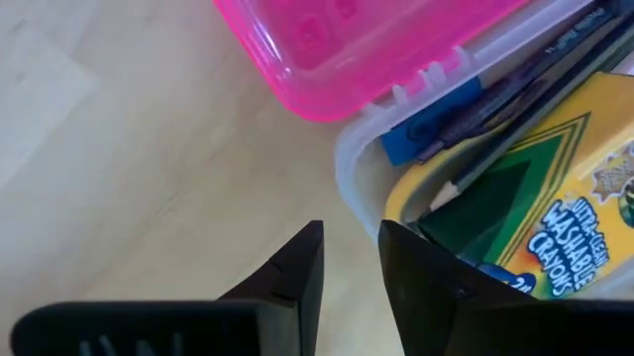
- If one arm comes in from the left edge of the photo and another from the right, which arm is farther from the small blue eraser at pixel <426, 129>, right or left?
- Left.
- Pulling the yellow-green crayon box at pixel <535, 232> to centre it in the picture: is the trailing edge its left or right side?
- Right.
